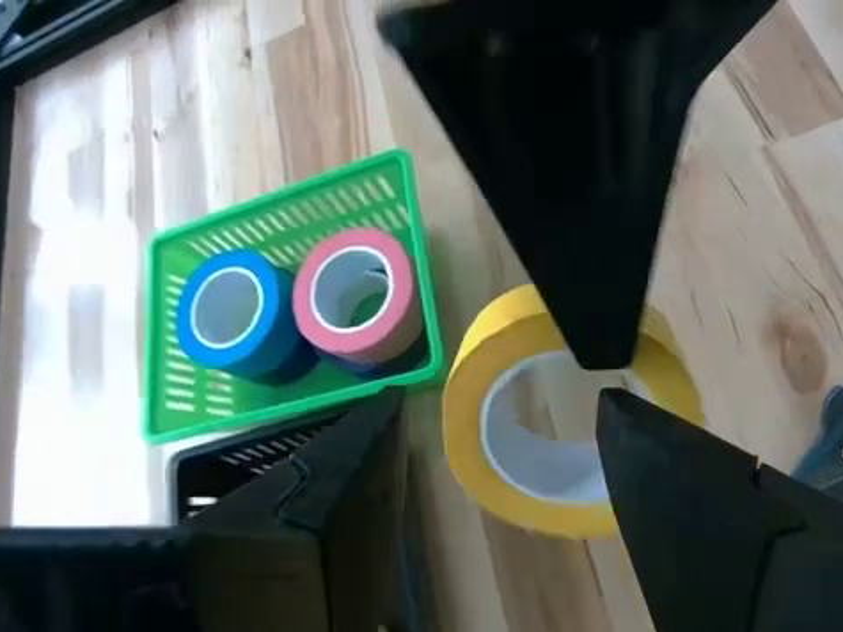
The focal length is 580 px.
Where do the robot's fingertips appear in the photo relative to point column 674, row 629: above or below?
Above.
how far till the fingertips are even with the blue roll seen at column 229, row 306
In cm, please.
17.5cm.
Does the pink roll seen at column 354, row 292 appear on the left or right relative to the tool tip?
Left.
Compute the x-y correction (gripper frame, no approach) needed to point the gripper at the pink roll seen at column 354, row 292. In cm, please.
Left: 6.2cm, down: 3.0cm.
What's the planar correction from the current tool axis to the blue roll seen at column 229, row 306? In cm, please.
Left: 12.2cm, down: 3.4cm.
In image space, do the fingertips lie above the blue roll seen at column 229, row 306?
No.
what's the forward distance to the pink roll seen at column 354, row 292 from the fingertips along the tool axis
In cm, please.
18.9cm.
